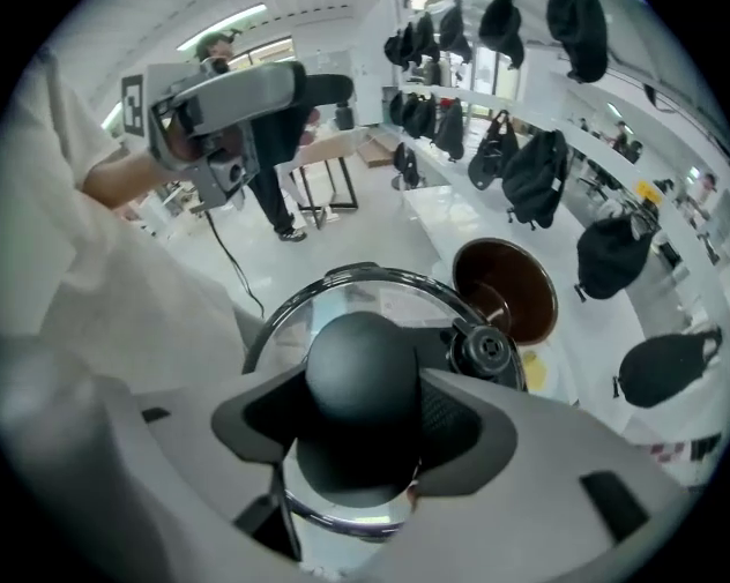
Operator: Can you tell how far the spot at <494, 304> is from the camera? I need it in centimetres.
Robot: about 37.1 centimetres
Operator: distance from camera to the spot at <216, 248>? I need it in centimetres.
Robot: about 167.6 centimetres
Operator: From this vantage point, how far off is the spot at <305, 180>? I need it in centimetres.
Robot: about 121.5 centimetres
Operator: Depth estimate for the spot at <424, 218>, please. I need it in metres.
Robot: about 1.204 metres
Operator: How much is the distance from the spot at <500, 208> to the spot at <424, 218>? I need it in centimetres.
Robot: about 76.4 centimetres
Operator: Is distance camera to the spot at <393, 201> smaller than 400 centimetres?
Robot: yes
